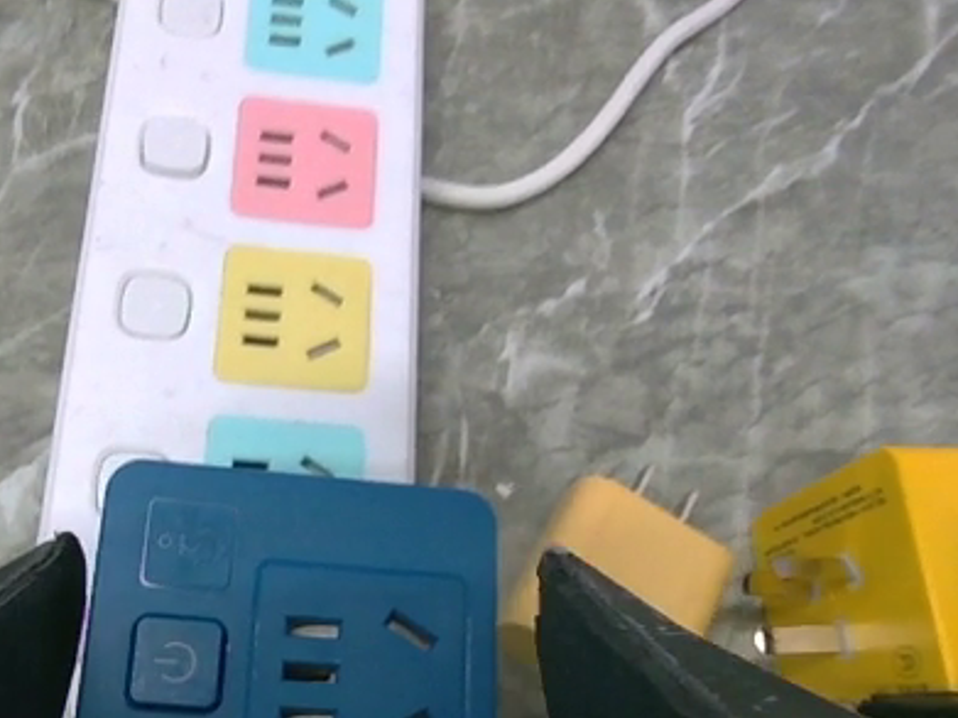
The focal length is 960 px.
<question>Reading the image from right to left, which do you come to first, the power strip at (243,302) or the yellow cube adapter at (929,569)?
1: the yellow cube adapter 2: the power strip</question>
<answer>1</answer>
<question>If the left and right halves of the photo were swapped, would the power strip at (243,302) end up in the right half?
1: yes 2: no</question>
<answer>1</answer>
